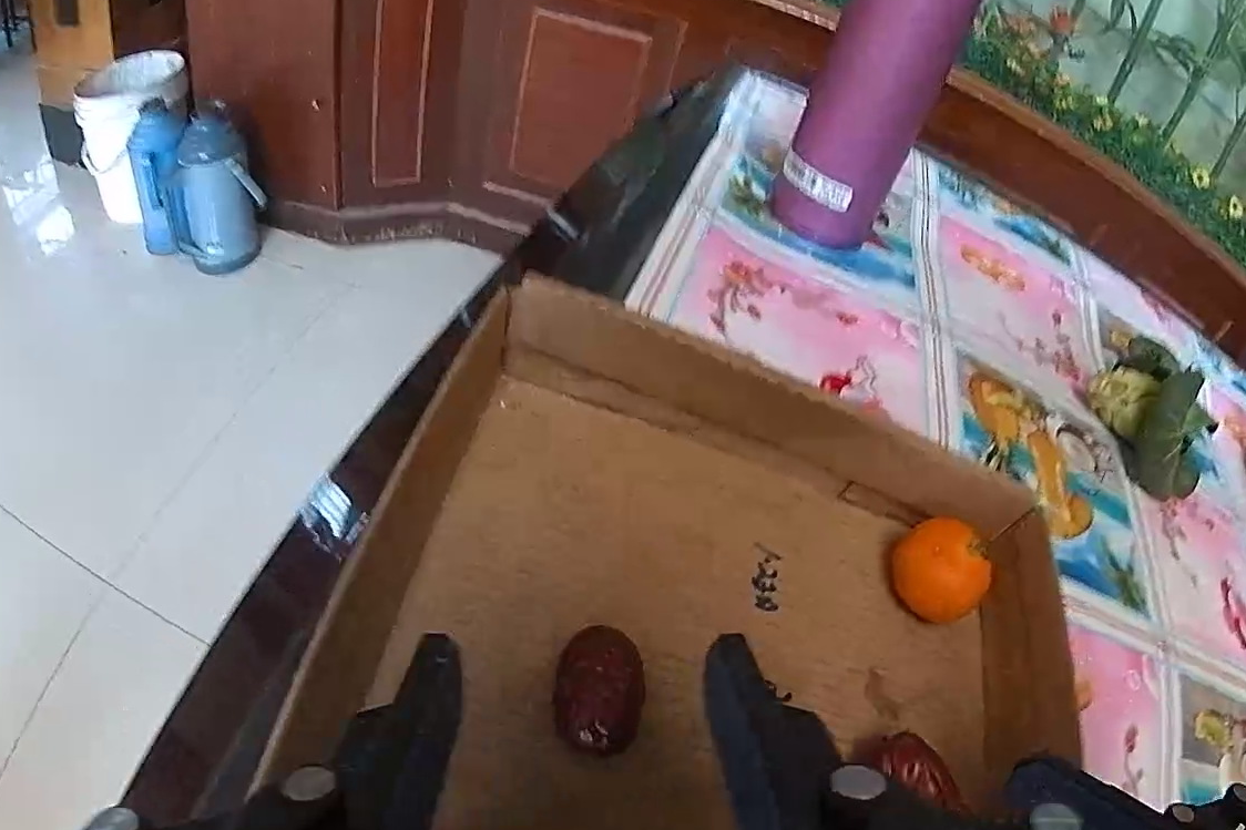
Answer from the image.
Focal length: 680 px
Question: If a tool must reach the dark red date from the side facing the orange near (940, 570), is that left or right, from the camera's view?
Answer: right

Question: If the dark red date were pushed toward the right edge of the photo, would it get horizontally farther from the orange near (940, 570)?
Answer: no

